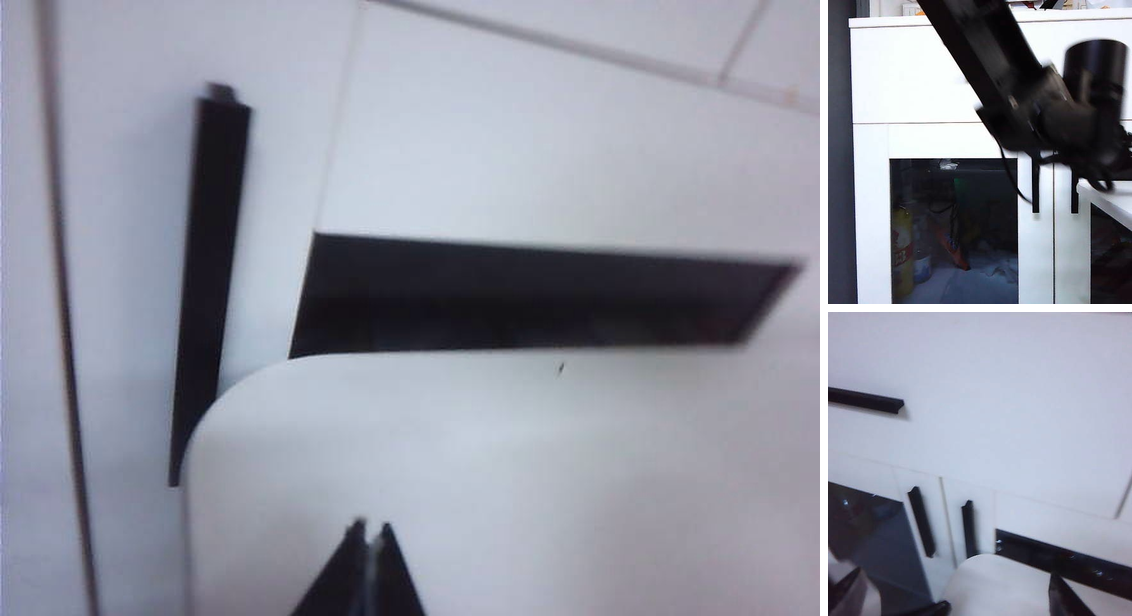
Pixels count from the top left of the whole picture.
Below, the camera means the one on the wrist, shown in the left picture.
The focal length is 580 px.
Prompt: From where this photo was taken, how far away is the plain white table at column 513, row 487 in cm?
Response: Depth: 18.5 cm.

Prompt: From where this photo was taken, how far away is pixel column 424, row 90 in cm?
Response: Depth: 17.6 cm.

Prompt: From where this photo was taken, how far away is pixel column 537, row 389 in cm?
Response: Depth: 22.9 cm.

